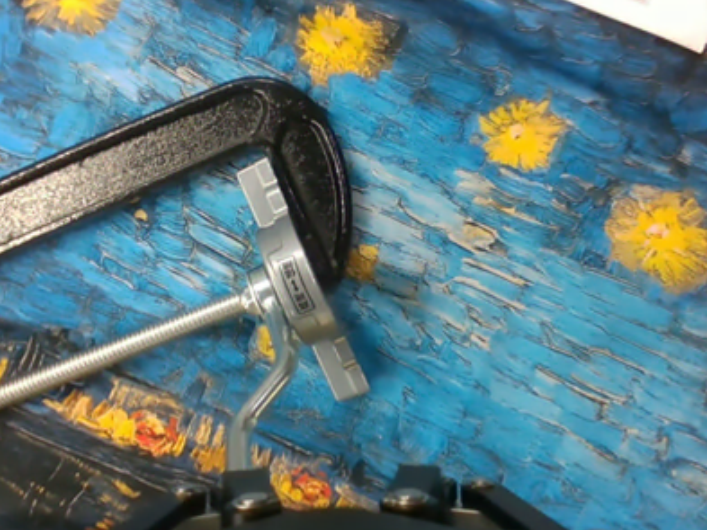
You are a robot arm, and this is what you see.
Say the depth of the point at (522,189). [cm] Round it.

49

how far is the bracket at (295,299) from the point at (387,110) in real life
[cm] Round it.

15

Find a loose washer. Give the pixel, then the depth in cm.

no loose washer in this image

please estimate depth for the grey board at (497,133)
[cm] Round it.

not in the image

